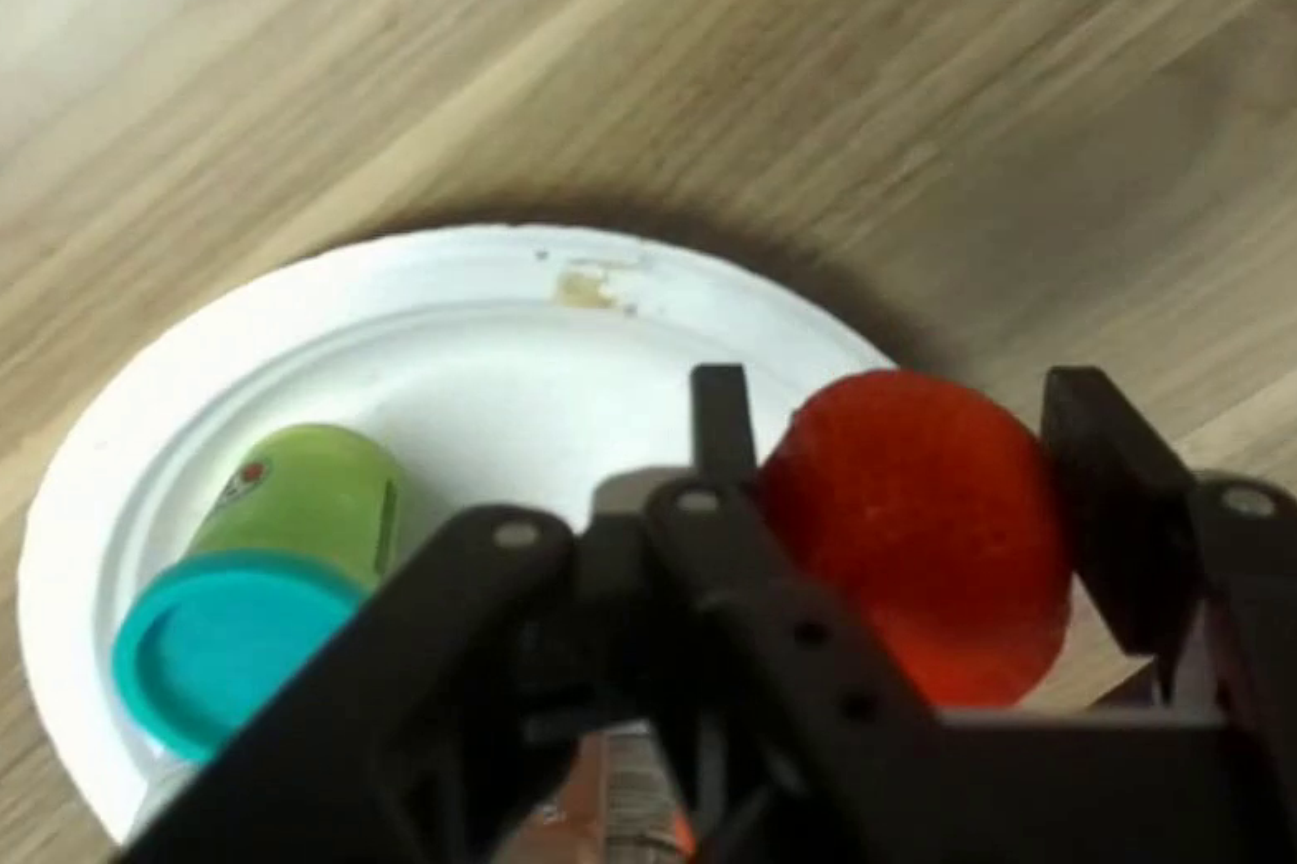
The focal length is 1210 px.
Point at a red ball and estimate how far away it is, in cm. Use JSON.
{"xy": [907, 494], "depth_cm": 14.2}
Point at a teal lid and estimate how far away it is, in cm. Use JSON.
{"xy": [238, 613], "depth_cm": 21.5}
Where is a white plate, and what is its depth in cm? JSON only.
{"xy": [496, 346], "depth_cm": 25.4}
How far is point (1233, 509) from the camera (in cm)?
12.4
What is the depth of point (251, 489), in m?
0.236
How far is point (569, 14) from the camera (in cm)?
22.7
